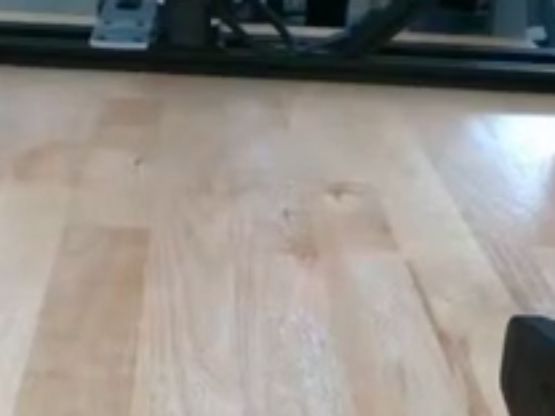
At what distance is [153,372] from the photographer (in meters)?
0.375

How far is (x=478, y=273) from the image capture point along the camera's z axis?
481 mm

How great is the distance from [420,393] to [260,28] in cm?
50.3

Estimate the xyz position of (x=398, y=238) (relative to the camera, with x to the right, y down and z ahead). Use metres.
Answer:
(0.067, 0.017, 0.510)

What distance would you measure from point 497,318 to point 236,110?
29.6 centimetres

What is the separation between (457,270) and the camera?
482 millimetres

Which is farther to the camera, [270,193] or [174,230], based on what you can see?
[270,193]

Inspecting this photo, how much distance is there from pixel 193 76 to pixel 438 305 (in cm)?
36.4

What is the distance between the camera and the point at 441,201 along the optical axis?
1.839ft

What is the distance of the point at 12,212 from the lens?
0.488 metres

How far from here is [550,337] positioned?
10.3cm

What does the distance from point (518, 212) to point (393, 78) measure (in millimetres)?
238

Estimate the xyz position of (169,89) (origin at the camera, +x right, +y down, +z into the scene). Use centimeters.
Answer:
(-9.0, -9.7, 70.3)

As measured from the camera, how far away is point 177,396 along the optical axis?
14.25 inches

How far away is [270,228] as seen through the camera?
0.504m

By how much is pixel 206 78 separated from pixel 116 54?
0.080 m

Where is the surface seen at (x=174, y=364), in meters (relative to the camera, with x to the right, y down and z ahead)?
(-0.046, 0.069, 0.380)

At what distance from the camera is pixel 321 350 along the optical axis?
1.325ft

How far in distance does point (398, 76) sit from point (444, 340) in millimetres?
380
